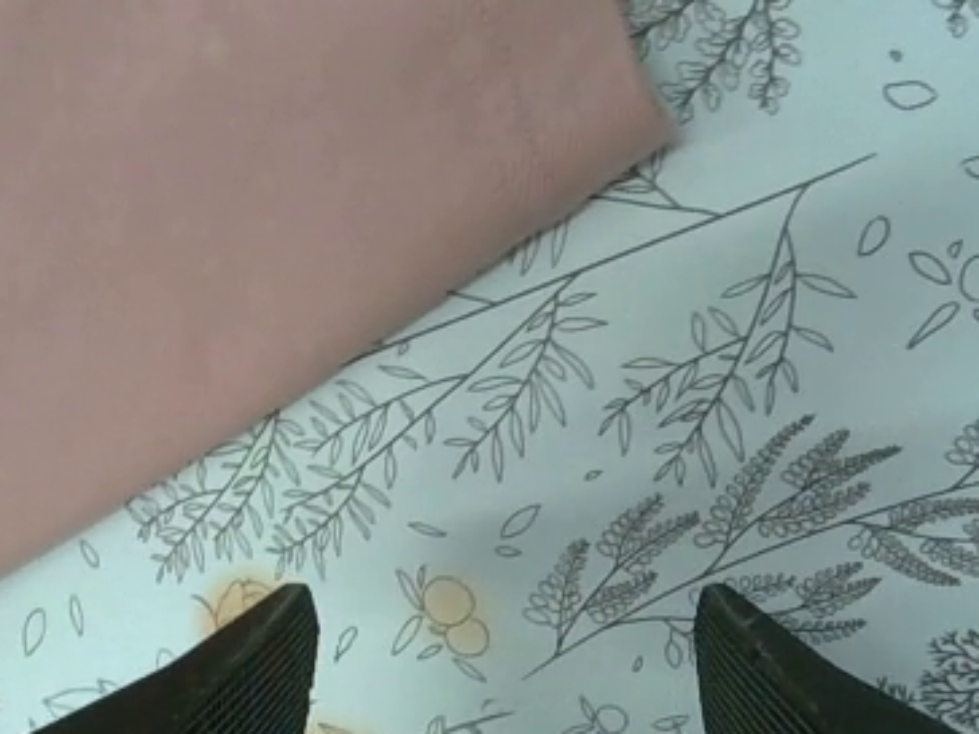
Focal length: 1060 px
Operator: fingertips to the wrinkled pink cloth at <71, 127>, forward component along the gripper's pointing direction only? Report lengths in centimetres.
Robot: To be level with the wrinkled pink cloth at <71, 127>, the gripper must still advance 9.7 cm.
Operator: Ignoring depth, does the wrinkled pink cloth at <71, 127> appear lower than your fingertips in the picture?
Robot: No.
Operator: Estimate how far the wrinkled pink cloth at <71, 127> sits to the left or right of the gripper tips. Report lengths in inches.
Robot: The lateral shift required before the jaws line up with the wrinkled pink cloth at <71, 127> is 3.3 in to the left.
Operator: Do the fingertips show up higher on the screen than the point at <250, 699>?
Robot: Yes.
